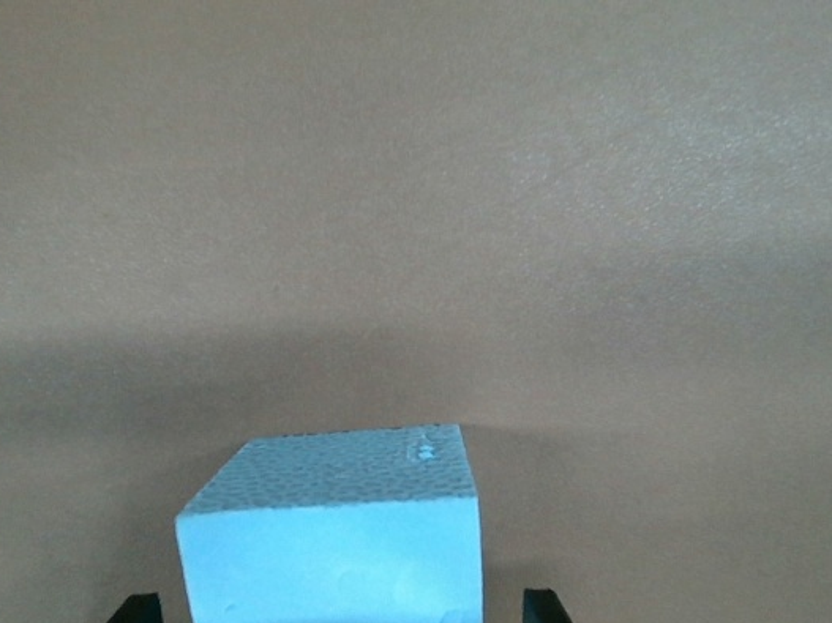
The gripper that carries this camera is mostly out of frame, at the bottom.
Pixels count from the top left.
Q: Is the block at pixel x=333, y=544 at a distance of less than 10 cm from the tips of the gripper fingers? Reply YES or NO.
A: YES.
